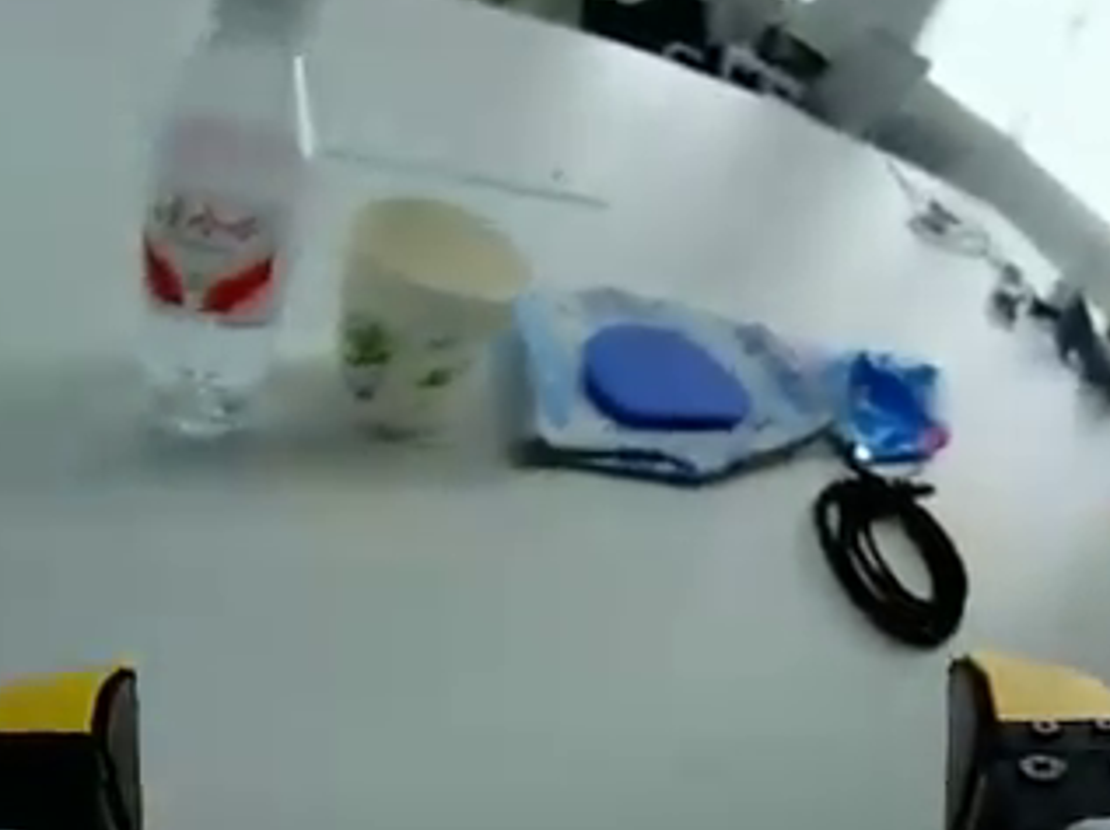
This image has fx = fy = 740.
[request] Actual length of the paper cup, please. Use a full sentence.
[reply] In the real world, the longest dimension of the paper cup is about 101 millimetres.
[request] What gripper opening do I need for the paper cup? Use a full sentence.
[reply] The real-world width of the paper cup is close to 63 millimetres.
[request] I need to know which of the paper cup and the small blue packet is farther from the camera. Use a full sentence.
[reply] Of the paper cup and the small blue packet, the more remote from the camera is the small blue packet.
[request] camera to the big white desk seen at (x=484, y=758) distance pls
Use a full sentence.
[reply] The depth of the big white desk is 220 millimetres.
